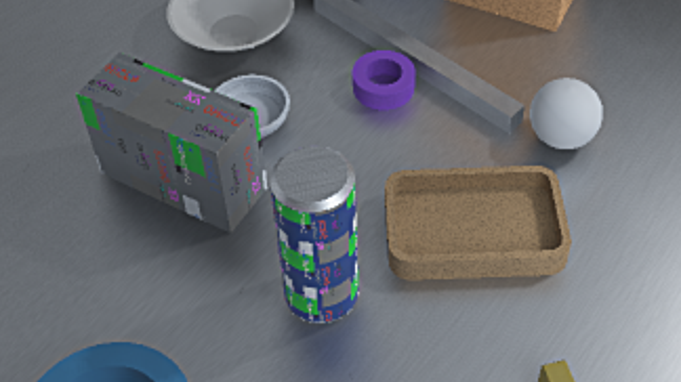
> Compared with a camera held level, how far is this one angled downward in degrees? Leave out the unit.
51
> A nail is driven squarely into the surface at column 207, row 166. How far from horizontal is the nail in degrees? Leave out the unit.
0
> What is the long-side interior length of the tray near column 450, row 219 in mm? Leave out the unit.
119
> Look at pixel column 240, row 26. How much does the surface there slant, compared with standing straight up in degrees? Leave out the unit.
89
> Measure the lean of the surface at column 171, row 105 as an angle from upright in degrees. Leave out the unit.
90
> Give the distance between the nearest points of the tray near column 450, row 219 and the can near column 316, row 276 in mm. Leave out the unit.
27
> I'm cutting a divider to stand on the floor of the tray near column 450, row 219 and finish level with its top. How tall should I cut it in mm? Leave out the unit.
17
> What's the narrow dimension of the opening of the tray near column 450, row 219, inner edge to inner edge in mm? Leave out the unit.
73
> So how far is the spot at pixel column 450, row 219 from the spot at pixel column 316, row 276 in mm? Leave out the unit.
142
